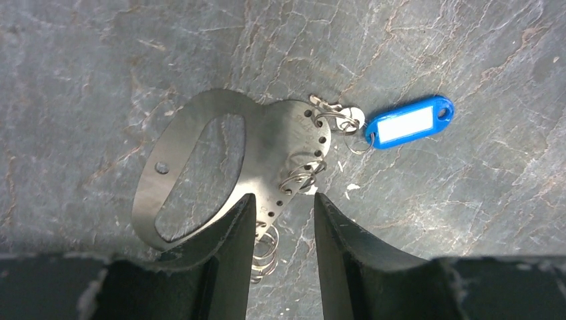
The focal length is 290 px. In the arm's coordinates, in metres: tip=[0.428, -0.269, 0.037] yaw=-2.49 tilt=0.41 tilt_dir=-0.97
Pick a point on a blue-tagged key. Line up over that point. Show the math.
Blue-tagged key: pixel (419, 119)
Where the gripper would land: (283, 173)
Error right in the picture: about 0.073 m
Error up in the picture: about 0.033 m
Picture right, in the arm's axes = (cos(yaw), sin(yaw)) = (cos(-2.49), sin(-2.49)) = (-0.795, -0.606)
Picture up, in the arm's axes = (-sin(yaw), cos(yaw)) = (0.606, -0.795)
Move = error right * picture right + error up * picture up = 0.073 * (-0.795, -0.606) + 0.033 * (0.606, -0.795) = (-0.038, -0.070) m
Target = tip + move = (0.428, -0.269) + (-0.038, -0.070) = (0.390, -0.339) m
Length of the move = sqrt((-0.038)^2 + (-0.070)^2) = 0.080 m
Lined up before moving (within 0.02 m)? 0.080 >= 0.02, so no
